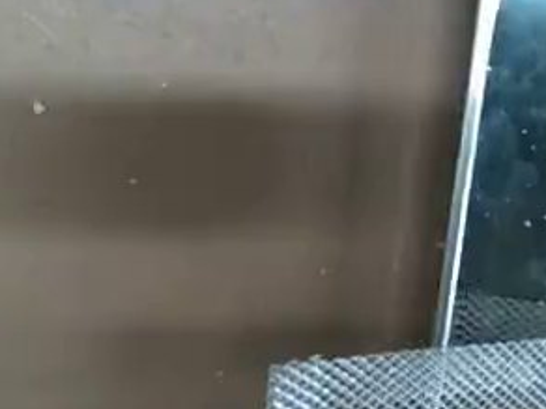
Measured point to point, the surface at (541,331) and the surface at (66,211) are 12.6 cm apart.
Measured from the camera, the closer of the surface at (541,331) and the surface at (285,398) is the surface at (285,398).
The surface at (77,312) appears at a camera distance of 17.2 cm.
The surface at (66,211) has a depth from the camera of 16.7 cm.
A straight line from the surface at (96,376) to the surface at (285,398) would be 5.4 cm long.
